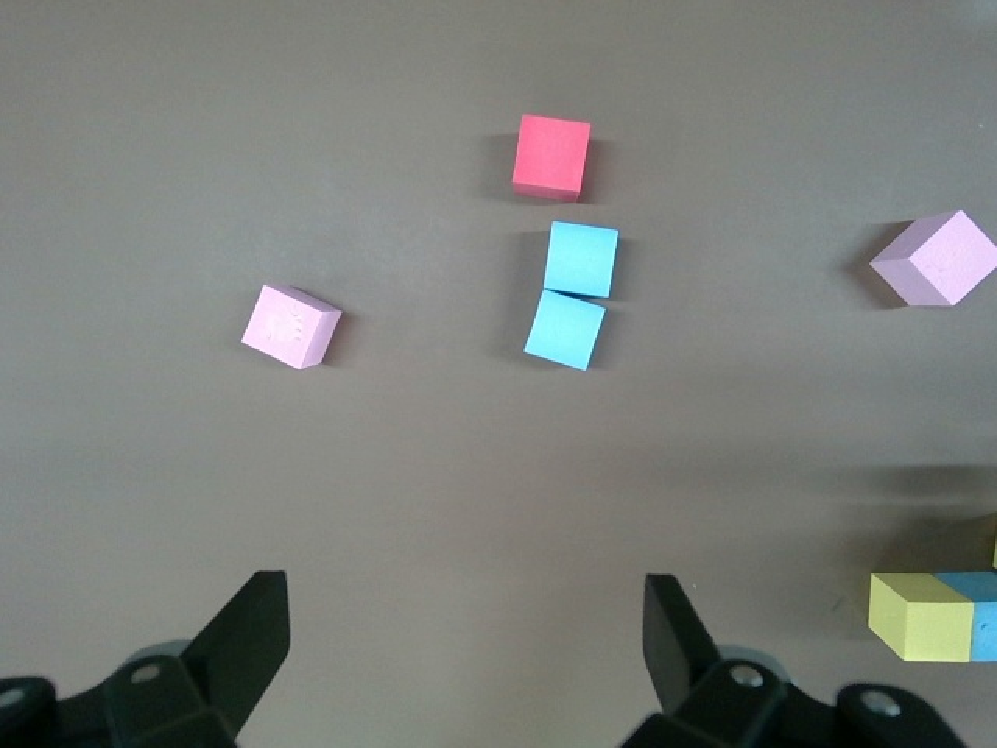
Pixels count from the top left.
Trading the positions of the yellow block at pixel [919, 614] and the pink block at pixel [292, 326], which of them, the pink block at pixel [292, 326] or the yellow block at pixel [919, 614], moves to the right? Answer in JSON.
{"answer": "the pink block"}

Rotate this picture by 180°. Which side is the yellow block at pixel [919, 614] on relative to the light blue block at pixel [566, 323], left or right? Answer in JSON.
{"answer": "left"}

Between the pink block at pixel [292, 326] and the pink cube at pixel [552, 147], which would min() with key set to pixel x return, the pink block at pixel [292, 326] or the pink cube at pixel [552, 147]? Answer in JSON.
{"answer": "the pink block"}

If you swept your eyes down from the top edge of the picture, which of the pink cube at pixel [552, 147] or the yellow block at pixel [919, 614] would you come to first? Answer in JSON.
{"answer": "the pink cube"}

